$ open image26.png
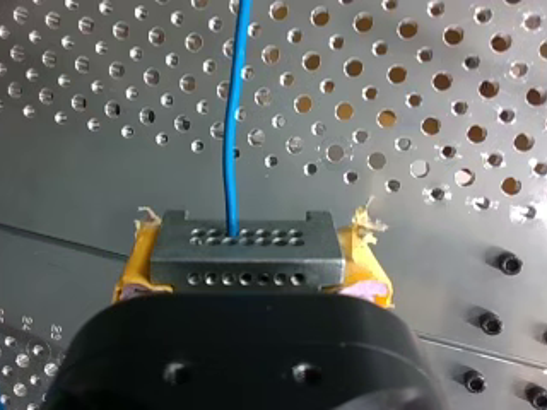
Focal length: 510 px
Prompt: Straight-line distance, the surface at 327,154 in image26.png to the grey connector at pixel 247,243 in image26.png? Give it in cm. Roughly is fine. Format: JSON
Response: {"result_cm": 14}

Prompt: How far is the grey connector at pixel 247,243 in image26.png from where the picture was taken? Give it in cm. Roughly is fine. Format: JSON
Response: {"result_cm": 12}

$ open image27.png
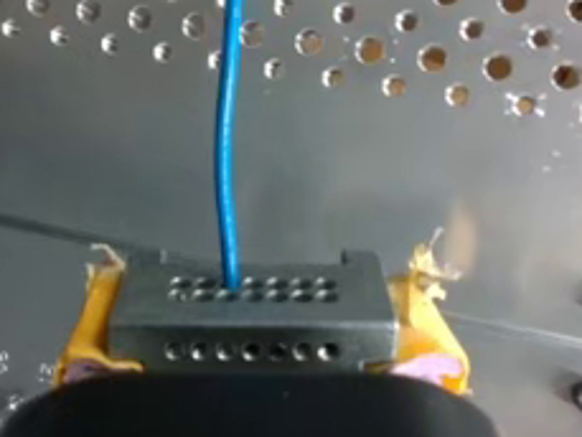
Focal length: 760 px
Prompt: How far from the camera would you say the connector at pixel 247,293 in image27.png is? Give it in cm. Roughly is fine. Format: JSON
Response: {"result_cm": 12}

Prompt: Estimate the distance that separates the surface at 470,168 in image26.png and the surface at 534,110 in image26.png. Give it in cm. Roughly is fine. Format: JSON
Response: {"result_cm": 4}

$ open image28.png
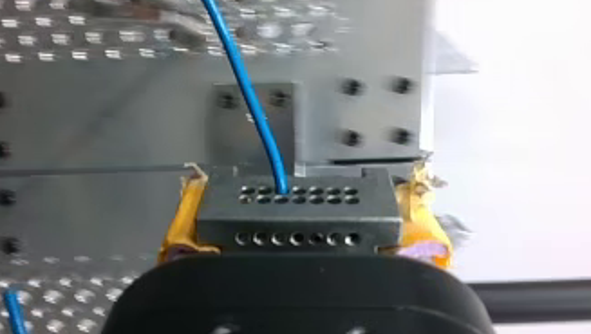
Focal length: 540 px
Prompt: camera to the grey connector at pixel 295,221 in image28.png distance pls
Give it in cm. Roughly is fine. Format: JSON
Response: {"result_cm": 11}

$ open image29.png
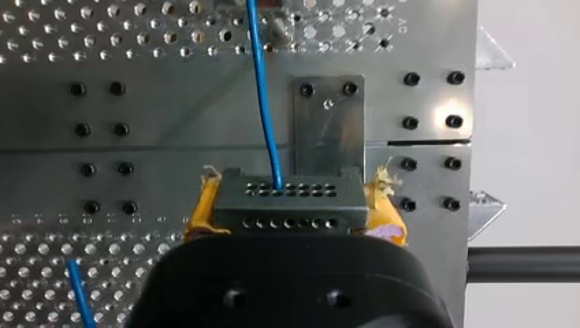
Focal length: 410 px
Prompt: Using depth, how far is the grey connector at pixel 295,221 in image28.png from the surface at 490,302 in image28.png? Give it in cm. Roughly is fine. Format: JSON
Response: {"result_cm": 30}

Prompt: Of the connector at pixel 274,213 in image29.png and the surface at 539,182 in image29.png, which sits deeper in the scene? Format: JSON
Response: {"result": "surface at 539,182 in image29.png"}

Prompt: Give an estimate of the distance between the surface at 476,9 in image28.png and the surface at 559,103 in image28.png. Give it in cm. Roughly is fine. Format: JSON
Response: {"result_cm": 8}

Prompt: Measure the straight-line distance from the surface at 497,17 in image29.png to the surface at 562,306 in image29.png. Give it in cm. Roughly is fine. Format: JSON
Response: {"result_cm": 24}

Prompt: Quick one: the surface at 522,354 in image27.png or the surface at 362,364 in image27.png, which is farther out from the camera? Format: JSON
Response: {"result": "surface at 522,354 in image27.png"}

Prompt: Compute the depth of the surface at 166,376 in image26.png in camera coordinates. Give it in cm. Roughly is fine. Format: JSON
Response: {"result_cm": 7}

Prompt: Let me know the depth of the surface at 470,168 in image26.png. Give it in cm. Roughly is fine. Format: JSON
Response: {"result_cm": 24}

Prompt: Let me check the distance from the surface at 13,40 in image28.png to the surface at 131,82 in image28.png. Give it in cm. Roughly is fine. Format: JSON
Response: {"result_cm": 7}

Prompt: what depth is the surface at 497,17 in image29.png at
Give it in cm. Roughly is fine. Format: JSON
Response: {"result_cm": 29}

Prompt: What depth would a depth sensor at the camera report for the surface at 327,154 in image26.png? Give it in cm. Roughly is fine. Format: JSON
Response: {"result_cm": 25}

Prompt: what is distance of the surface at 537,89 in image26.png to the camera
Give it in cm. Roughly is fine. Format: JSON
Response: {"result_cm": 23}

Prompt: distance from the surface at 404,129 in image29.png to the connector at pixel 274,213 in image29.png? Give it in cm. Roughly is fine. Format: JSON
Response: {"result_cm": 21}

